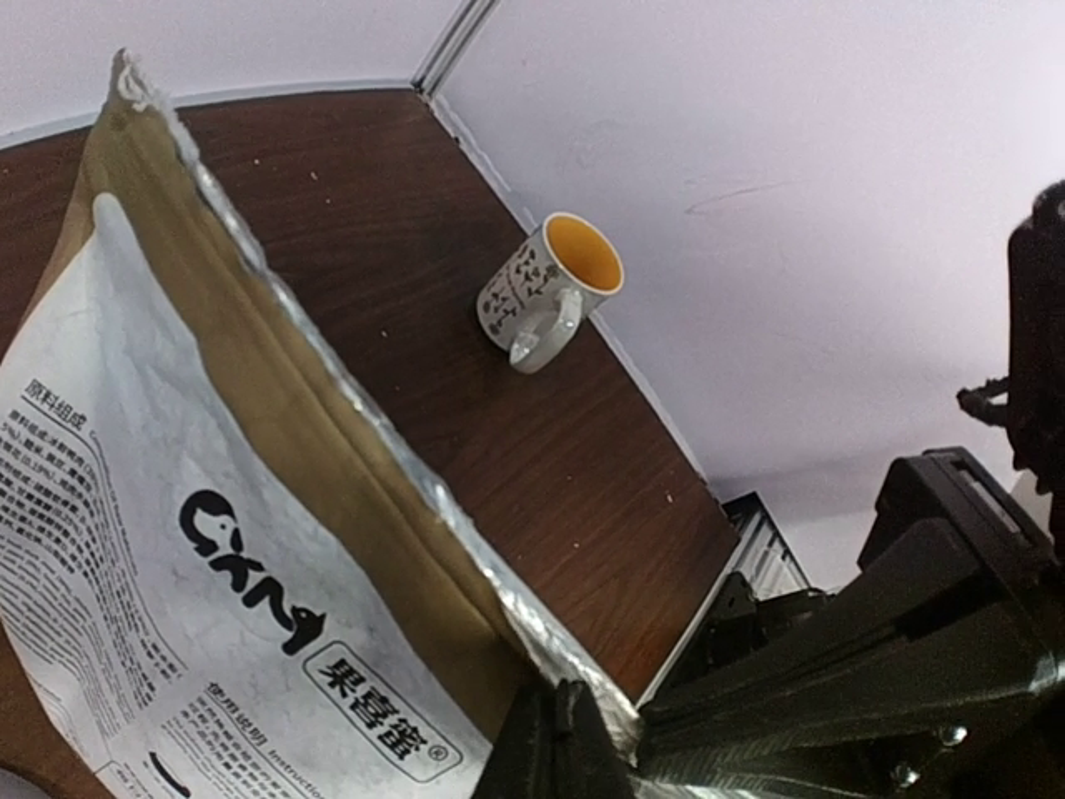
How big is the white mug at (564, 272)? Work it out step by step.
Actual span: about 14.2 cm
Edges: (496, 344), (602, 233)
Span in the image = sqrt((602 - 496)^2 + (344 - 233)^2) = 153 px
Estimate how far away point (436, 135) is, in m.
0.623
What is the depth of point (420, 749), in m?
0.110
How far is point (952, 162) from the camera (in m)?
0.398
